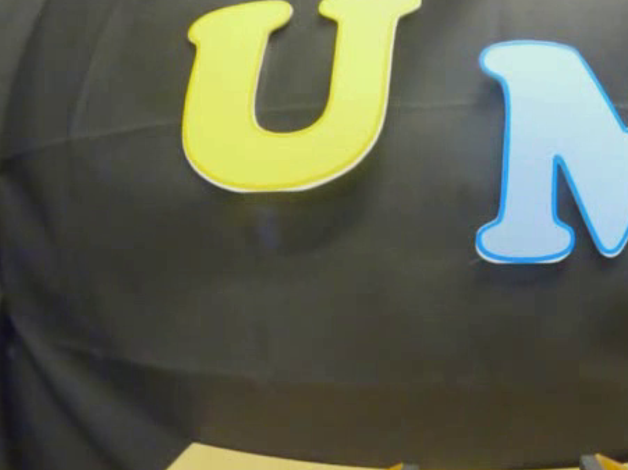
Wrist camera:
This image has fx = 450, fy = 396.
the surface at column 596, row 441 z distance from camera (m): 0.470
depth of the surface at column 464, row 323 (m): 0.525
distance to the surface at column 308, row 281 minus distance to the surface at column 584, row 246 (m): 0.123
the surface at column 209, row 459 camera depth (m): 0.677
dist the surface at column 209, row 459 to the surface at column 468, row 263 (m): 0.577
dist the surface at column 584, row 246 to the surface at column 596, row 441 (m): 0.330
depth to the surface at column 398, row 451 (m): 0.573
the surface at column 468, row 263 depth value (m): 0.519
